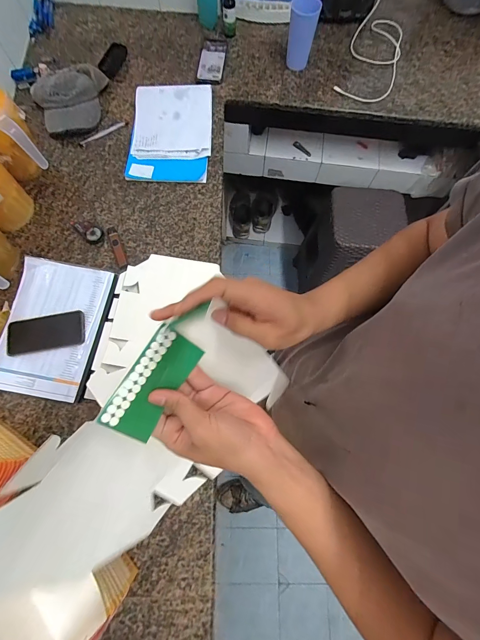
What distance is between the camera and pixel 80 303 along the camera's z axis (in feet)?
2.208

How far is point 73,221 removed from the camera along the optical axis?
751 mm

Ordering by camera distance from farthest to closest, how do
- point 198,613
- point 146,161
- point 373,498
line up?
1. point 146,161
2. point 198,613
3. point 373,498

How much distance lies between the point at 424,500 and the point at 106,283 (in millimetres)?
682

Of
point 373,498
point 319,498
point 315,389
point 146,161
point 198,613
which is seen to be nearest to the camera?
point 373,498

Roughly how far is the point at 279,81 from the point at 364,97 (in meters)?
0.249

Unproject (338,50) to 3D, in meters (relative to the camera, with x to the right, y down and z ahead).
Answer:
(0.295, -0.805, 0.915)

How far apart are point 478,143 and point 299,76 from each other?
56.4 centimetres

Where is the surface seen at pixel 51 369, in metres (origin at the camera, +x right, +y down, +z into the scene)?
(-0.392, 0.102, 0.638)

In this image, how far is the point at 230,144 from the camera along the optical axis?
40.29 inches

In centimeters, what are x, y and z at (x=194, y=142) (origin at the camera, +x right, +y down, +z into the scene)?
(-12.1, -46.6, 80.6)

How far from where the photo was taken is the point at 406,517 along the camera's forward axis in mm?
224

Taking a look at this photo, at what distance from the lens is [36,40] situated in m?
0.897

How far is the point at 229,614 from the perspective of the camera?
1199 mm

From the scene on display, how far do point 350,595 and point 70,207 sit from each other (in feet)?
2.925

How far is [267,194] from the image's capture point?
64.43 inches

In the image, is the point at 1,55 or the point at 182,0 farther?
the point at 182,0

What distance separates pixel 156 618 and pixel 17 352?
56.7 cm

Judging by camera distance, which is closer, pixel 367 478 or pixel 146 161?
pixel 367 478

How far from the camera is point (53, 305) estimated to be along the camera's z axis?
664 mm

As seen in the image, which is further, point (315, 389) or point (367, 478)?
point (315, 389)

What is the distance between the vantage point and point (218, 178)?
31.49 inches

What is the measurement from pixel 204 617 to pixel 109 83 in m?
1.265
